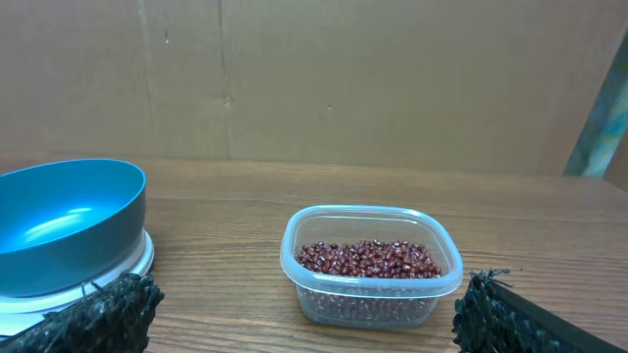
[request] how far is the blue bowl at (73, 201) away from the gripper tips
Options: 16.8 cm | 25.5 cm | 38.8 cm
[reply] 38.8 cm
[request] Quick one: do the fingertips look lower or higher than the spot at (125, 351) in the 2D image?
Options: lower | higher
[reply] higher
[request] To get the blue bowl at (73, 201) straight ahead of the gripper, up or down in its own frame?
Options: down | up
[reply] down
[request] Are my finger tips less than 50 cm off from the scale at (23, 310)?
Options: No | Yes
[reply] Yes
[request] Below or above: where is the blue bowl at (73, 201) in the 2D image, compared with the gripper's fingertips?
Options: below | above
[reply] above
